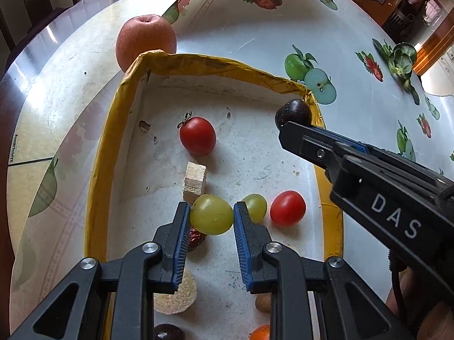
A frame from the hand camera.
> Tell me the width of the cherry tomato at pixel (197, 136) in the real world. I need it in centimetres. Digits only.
3.6
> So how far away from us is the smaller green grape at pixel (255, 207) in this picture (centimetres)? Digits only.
16.0
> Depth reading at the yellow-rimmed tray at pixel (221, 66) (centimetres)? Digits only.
19.2
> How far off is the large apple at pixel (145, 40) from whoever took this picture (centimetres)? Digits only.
17.3
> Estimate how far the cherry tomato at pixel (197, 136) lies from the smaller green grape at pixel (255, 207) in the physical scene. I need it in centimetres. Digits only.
7.4
